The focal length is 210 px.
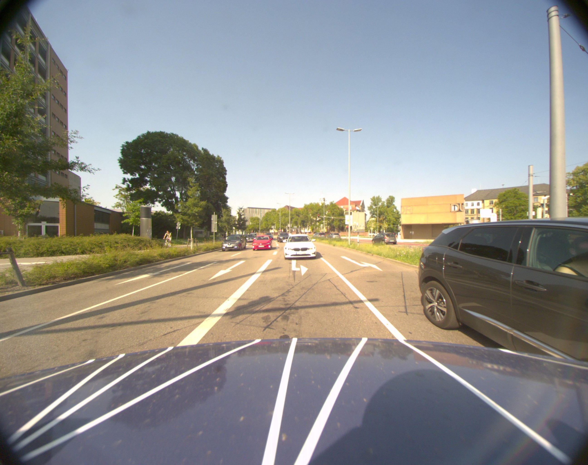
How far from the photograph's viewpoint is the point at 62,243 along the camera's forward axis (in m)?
15.0

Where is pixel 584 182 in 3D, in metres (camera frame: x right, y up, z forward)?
(76.50, 13.70, 54.69)

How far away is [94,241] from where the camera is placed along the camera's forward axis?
15.9 metres

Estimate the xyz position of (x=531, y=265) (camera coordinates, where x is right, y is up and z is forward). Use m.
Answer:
(2.55, -0.33, 2.23)

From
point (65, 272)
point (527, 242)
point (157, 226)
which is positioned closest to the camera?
point (527, 242)

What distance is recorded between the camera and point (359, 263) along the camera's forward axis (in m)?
10.7

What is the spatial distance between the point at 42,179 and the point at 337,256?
44.2ft

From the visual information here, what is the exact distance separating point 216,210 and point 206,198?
199 inches

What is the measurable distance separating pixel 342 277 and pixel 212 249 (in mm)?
15929

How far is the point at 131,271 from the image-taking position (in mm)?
9447

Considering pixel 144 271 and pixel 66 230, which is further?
pixel 66 230

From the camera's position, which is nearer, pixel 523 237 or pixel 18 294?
pixel 523 237

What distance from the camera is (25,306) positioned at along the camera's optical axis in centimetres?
529

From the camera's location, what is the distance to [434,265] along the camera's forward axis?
3236 mm

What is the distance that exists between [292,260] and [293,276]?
444 cm

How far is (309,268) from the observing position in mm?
9594

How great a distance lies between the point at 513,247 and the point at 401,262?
7.94 meters

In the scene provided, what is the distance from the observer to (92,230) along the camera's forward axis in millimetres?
24823

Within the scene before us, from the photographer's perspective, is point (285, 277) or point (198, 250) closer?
point (285, 277)

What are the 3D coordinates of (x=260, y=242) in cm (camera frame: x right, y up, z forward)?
(-329, -68, 1945)

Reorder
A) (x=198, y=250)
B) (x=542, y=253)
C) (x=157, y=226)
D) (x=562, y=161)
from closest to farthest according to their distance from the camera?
1. (x=542, y=253)
2. (x=562, y=161)
3. (x=198, y=250)
4. (x=157, y=226)

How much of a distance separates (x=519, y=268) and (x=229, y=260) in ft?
42.0

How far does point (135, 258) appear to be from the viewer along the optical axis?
1048 cm
